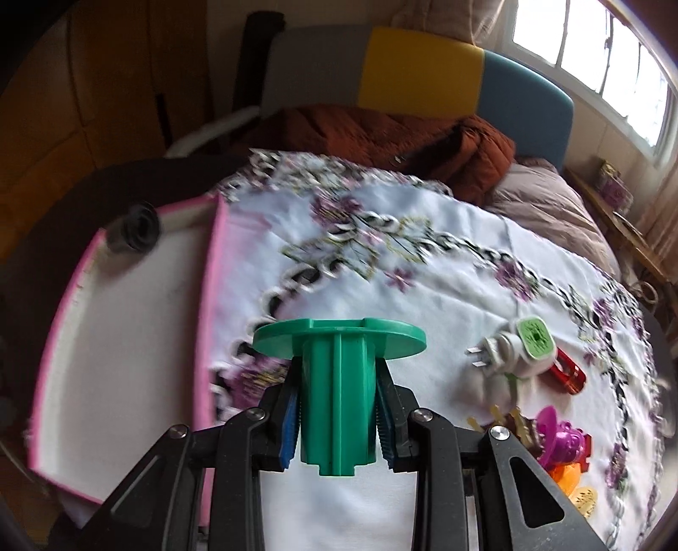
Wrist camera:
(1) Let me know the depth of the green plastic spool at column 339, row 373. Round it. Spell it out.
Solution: Nine centimetres
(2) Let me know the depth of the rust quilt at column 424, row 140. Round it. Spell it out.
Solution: Fifty-one centimetres
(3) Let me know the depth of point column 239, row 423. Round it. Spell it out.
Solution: Seven centimetres
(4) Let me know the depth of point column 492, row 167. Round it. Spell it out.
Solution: Forty-six centimetres
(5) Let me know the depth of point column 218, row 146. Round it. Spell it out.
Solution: Seventy centimetres
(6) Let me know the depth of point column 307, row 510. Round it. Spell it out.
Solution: Twelve centimetres
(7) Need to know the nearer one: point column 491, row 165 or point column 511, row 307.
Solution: Point column 511, row 307
